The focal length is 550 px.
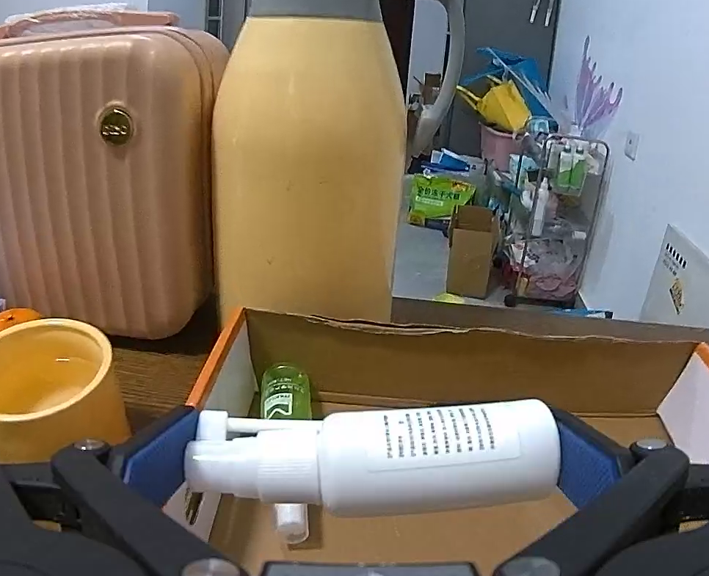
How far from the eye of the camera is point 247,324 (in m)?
0.351

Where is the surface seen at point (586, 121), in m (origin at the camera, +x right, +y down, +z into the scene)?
(0.940, -0.676, 2.015)

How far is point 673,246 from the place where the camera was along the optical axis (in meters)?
1.266

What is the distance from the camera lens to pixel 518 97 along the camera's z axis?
91.44 inches

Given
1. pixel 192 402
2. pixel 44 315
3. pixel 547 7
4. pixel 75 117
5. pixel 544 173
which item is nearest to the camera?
pixel 192 402

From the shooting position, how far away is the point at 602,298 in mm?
1762

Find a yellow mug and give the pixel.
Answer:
(31,403)

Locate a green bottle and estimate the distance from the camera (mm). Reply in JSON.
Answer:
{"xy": [285, 388], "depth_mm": 335}

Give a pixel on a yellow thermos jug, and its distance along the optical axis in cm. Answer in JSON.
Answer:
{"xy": [313, 141], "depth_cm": 33.3}

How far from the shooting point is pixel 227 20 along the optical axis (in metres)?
3.537

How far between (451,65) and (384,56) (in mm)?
45

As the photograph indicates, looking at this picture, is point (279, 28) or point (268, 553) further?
point (279, 28)

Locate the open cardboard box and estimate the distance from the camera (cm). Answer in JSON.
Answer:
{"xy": [471, 351], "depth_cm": 35.1}

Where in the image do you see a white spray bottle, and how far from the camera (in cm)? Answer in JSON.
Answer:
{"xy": [376, 458], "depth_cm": 12.5}

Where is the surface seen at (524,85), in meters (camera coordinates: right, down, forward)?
(0.754, -0.904, 2.250)

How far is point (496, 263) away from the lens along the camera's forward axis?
87.81 inches

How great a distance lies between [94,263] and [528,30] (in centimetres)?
275.1

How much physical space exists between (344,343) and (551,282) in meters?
1.840

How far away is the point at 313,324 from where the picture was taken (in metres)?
0.348

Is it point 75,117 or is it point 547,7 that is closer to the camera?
point 75,117

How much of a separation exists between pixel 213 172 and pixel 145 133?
5.7cm

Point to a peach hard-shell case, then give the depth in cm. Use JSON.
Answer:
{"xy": [45, 178], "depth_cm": 34.2}

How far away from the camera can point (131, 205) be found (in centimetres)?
35.0
